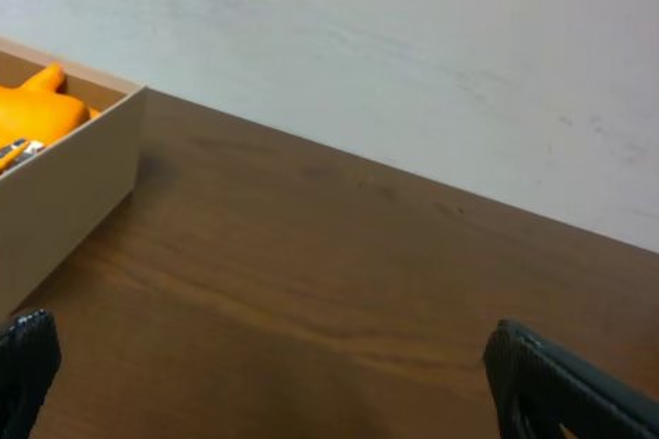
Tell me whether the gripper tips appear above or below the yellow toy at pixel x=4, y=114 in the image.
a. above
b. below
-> b
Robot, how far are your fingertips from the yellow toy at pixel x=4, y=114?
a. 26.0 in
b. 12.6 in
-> b
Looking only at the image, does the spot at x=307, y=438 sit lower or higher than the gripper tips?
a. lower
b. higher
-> a
